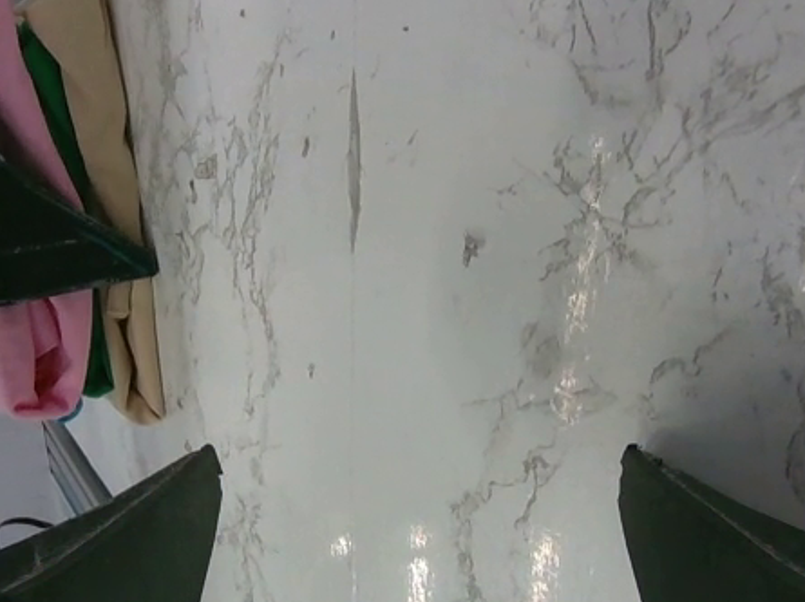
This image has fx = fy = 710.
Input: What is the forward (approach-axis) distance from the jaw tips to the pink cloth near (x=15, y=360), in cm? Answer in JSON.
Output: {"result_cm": 16.5}
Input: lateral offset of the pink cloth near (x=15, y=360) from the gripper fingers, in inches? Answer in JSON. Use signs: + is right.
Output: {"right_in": -8.4}
